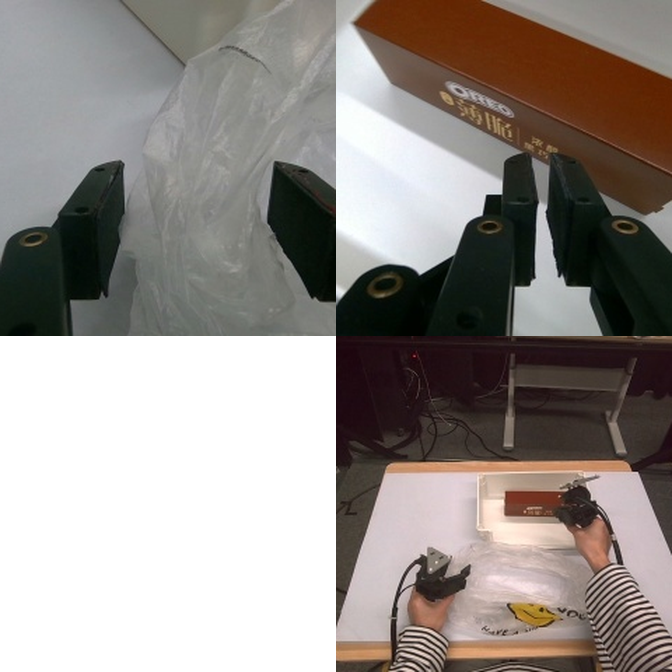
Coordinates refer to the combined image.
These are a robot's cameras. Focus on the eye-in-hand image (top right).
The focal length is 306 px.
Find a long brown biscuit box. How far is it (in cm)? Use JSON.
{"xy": [553, 90], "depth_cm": 13.9}
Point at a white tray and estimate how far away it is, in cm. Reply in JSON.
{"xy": [357, 161], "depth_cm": 18.6}
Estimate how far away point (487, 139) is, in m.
0.191
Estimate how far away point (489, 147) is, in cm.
18.9
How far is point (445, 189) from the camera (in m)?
0.179
